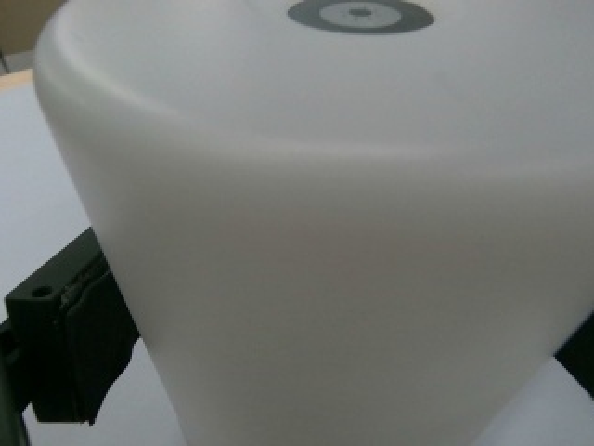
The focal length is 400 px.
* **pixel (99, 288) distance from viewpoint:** 2.9 in
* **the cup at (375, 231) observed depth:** 1.8 in
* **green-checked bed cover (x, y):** Green-checked bed cover not found
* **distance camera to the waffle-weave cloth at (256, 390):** No waffle-weave cloth visible
